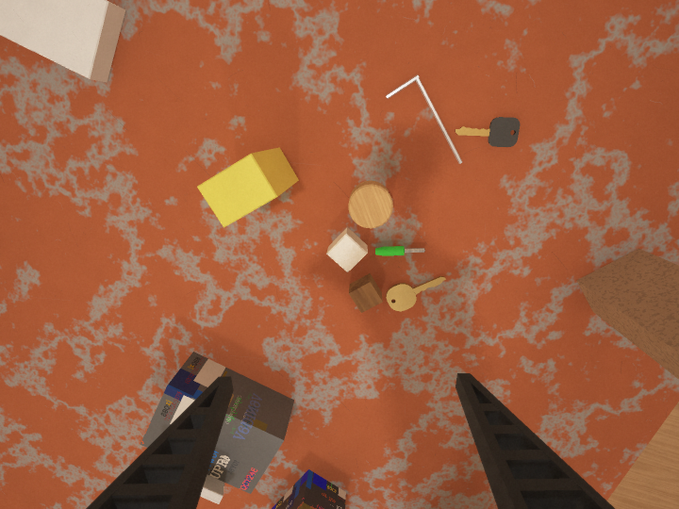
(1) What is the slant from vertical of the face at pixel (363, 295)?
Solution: 90 deg.
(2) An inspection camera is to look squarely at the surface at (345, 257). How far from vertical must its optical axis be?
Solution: 0 deg.
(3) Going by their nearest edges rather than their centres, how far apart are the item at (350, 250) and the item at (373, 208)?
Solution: 1.2 cm.
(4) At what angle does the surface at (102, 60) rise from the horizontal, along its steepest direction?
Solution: 90 deg.
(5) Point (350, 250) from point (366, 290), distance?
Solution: 3.9 cm.
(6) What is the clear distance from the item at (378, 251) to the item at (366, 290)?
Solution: 1.9 cm.
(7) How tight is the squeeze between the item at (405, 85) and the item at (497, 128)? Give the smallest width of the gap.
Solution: 0.5 cm.
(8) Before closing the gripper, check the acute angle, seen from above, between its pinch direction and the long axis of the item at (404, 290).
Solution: 26 deg.
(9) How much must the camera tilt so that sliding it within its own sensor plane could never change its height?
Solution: 18 deg.
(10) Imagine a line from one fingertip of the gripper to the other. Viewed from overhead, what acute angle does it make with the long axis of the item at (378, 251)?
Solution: 2 deg.
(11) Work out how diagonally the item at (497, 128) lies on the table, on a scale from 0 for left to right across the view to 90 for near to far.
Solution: 2 deg.
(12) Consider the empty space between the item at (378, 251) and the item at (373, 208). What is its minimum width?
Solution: 2.3 cm.
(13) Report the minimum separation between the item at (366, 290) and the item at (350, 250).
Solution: 1.7 cm.
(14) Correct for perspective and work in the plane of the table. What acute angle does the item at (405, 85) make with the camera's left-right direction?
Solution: 58 deg.
